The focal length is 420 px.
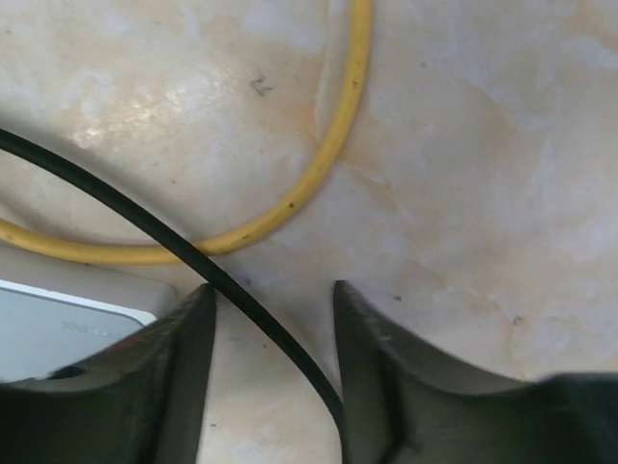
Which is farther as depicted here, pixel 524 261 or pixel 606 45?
pixel 524 261

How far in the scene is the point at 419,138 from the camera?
0.450ft

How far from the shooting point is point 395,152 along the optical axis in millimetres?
138

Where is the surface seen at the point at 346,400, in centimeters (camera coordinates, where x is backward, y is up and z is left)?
(-11.8, -4.7, -1.0)

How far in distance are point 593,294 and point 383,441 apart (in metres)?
0.122

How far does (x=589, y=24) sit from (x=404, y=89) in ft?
0.189

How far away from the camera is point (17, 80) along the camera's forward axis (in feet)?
0.409

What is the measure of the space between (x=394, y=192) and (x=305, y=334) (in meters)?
0.062

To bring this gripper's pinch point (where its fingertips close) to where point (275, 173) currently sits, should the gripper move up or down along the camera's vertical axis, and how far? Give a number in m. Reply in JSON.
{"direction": "up", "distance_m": 0.041}

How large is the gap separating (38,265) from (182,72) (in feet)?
0.264

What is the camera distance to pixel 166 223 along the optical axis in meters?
0.141

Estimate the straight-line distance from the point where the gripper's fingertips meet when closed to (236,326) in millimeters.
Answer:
21

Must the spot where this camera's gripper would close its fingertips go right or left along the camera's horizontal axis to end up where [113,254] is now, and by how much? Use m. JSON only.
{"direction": "left", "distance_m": 0.054}

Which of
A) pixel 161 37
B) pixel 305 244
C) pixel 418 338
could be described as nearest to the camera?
pixel 418 338

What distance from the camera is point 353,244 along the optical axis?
0.147 meters

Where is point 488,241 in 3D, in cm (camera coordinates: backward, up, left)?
(-14.9, -0.3, -6.2)

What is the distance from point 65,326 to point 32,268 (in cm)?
2.3

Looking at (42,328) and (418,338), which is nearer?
(418,338)

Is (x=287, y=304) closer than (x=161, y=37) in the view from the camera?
No

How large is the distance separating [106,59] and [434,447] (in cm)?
13.2

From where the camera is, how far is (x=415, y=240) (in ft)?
0.485

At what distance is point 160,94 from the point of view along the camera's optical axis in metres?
0.128

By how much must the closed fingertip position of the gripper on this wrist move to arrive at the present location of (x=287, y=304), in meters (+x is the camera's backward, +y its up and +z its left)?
(-0.004, -0.005, -0.004)

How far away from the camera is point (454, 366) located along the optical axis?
80 millimetres

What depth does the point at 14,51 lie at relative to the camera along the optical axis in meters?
0.122

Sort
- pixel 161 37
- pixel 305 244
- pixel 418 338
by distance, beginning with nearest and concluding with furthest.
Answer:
pixel 418 338
pixel 161 37
pixel 305 244

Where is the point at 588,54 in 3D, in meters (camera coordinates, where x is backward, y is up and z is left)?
(-0.132, 0.054, -0.086)
